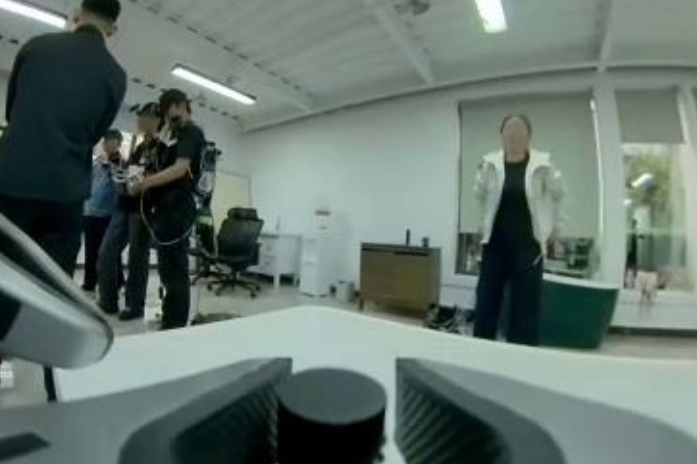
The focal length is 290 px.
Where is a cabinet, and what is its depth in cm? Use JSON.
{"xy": [403, 278], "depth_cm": 277.7}
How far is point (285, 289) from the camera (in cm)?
364.0
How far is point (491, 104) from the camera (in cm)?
300.4
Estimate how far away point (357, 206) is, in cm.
375.5
